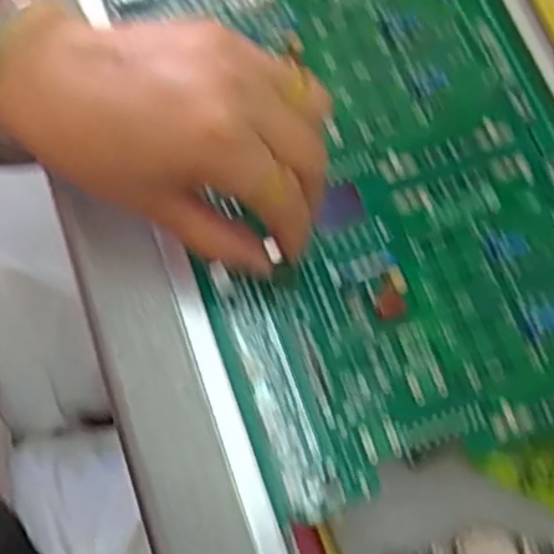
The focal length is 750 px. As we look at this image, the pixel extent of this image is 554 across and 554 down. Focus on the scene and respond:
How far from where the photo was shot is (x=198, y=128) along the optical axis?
24.5 cm

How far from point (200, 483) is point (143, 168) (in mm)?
119

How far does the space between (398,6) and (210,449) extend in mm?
228

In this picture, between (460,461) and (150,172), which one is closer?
(150,172)

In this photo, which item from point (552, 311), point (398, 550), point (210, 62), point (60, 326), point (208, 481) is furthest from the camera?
point (60, 326)

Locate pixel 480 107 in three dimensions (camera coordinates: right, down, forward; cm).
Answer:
(9.2, -7.6, 34.6)

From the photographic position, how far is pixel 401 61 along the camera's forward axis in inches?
14.01

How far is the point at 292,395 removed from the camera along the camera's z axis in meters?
0.304

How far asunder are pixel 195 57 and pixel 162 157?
36mm

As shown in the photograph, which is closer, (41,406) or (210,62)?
(210,62)

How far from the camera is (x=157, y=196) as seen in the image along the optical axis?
26.5 centimetres

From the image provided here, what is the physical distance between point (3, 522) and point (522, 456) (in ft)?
0.839

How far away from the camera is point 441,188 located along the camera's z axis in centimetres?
33.2

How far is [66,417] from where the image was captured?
50.2cm

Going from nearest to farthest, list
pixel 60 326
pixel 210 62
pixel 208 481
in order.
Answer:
pixel 210 62
pixel 208 481
pixel 60 326

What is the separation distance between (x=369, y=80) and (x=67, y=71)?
152 mm

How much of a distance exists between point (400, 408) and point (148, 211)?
0.417ft

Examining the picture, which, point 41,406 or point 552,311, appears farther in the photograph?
point 41,406

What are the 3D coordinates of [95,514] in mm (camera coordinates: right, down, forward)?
(-107, 140, 430)

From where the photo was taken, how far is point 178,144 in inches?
9.78

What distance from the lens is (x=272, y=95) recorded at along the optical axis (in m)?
0.265

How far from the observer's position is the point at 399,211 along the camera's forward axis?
33.0 cm

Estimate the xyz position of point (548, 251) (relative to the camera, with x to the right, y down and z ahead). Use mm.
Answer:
(116, -11, 324)
